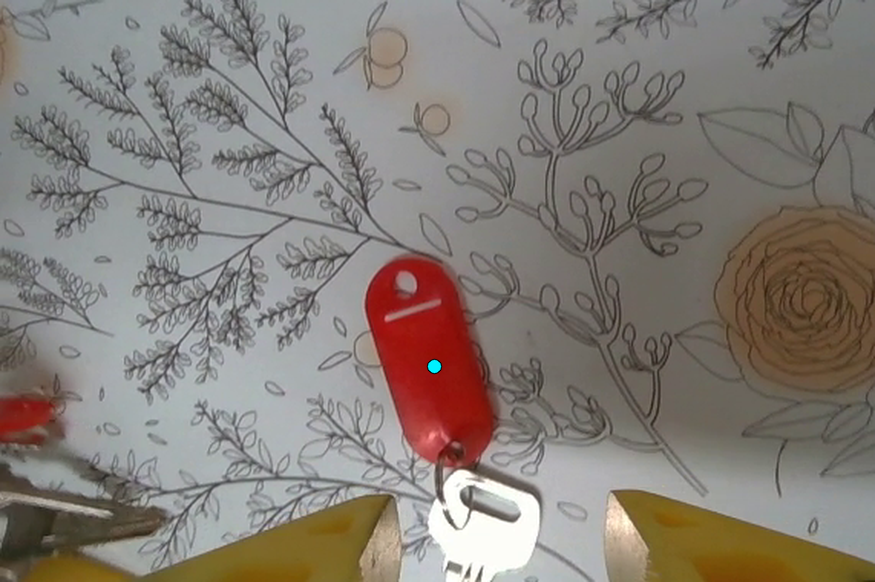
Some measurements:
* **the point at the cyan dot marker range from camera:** 136 millimetres.
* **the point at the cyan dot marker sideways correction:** Left 15 millimetres.
